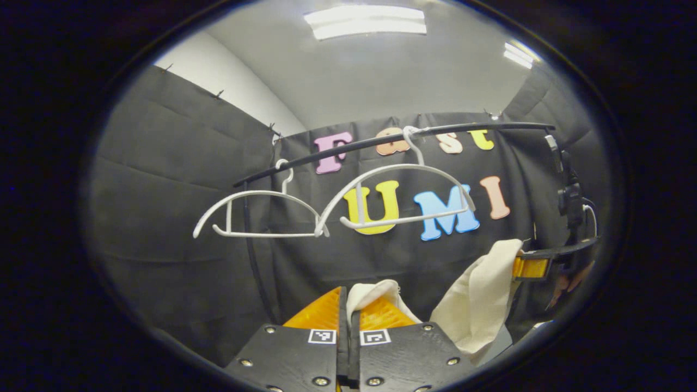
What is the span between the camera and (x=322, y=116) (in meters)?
2.573

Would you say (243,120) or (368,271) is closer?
(368,271)

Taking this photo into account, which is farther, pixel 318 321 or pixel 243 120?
pixel 243 120

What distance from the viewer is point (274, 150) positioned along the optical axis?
4.492 ft

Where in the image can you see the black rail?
(348, 148)

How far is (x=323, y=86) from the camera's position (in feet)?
6.398

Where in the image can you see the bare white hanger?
[392, 177]

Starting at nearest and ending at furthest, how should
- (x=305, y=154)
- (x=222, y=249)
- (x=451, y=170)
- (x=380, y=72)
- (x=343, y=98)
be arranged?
(x=222, y=249)
(x=451, y=170)
(x=305, y=154)
(x=380, y=72)
(x=343, y=98)

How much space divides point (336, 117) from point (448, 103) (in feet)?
6.292

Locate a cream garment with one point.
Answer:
(479,294)

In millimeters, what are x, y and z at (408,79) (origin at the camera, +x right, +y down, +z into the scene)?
(854, -1872, 1773)

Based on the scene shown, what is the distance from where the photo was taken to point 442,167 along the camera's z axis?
0.912 m

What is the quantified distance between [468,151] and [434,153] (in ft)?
0.810

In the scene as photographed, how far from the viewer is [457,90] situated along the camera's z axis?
68.30 inches

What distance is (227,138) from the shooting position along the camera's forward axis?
0.837m

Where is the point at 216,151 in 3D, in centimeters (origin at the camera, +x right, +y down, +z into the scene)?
(-72.6, -29.0, 73.9)

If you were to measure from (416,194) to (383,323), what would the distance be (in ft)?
2.952

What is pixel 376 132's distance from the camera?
3.814 ft

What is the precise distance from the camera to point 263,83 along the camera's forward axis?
5.032ft

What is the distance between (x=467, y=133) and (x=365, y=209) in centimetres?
94.3
